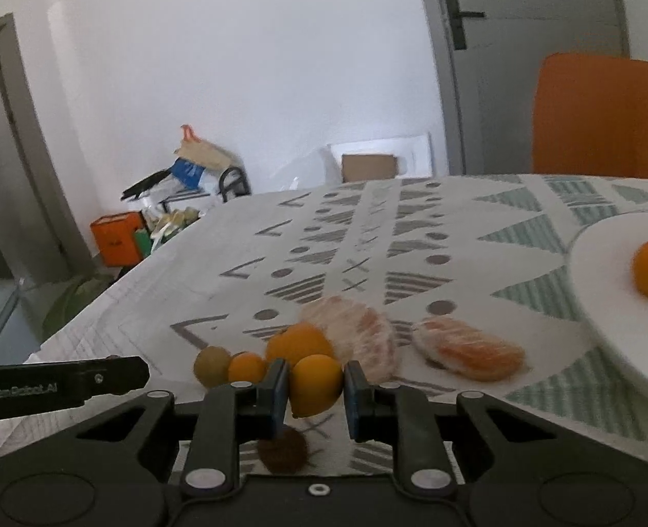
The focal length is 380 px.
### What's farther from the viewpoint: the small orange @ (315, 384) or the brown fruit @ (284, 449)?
The brown fruit.

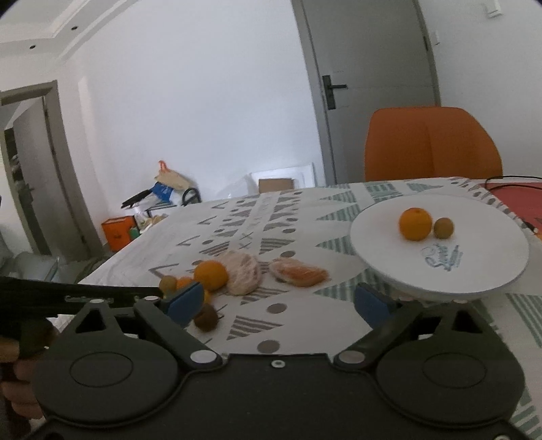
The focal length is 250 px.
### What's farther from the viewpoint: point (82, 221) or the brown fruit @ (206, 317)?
Point (82, 221).

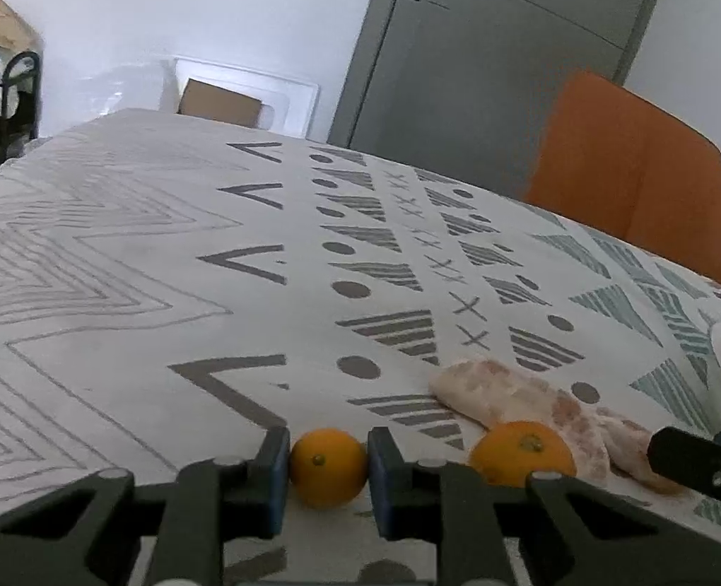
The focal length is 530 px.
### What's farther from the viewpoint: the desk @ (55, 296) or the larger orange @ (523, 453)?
The desk.

